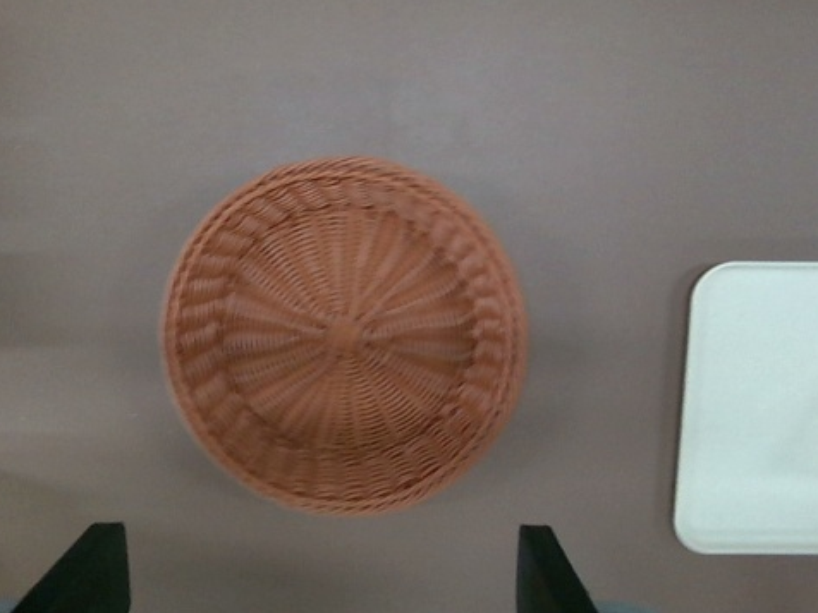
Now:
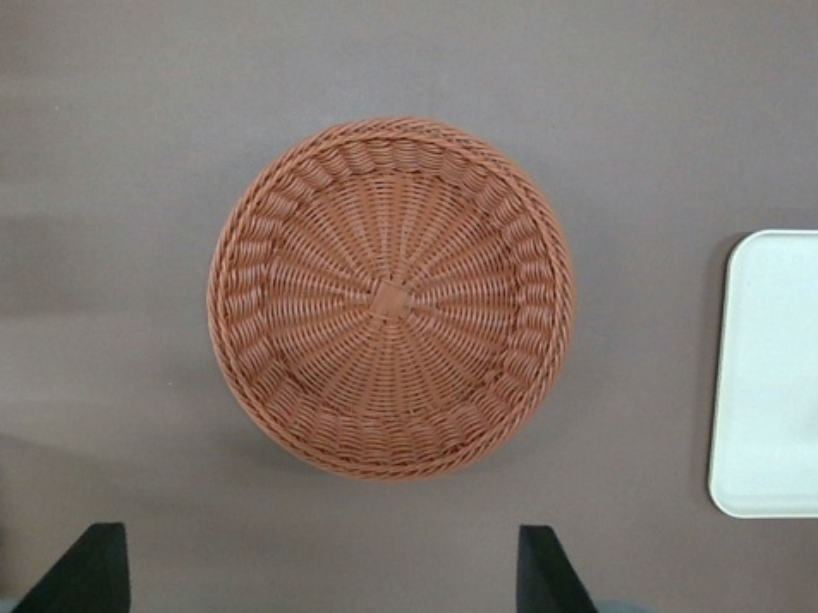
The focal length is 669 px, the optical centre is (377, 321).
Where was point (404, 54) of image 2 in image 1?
[357, 88]
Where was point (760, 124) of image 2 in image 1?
[723, 153]
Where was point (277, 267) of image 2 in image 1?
[232, 302]
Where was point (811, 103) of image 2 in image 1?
[777, 132]
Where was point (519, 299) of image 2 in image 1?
[475, 333]
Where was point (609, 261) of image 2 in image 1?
[568, 294]
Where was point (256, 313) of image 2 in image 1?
[212, 348]
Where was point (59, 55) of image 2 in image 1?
[19, 96]
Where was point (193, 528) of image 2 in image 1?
[158, 555]
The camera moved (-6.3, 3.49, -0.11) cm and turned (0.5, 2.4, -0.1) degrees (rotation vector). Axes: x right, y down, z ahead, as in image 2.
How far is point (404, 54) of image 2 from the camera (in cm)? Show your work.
In image 1: (357, 88)
Lens distortion: small
With the camera's turn undone = (357, 88) rotated by (-0.5, -2.4, 0.1) degrees = (329, 94)
Disparity in x = 329 - 404 = -75 px
Pixels from centre = 329 - 377 = -48 px
Depth = (focal length · move right - pixels from centre · move ahead) / disparity = (669 · (-6.3) - (-48) · (-0.11)) / (-75) = (-4214.7 - 5.28) / (-75) = -4219.98 / (-75) = 56.3 cm
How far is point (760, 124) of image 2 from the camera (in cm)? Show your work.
In image 1: (723, 153)
Lens distortion: small
With the camera's turn undone = (723, 153) rotated by (-0.5, -2.4, 0.1) degrees = (688, 163)
Disparity in x = 688 - 760 = -72 px
Pixels from centre = 688 - 377 = 311 px
Depth = (focal length · move right - pixels from centre · move ahead) / disparity = (669 · (-6.3) - 311 · (-0.11)) / (-72) = (-4214.7 - (-34.21)) / (-72) = -4180.49 / (-72) = 58.1 cm
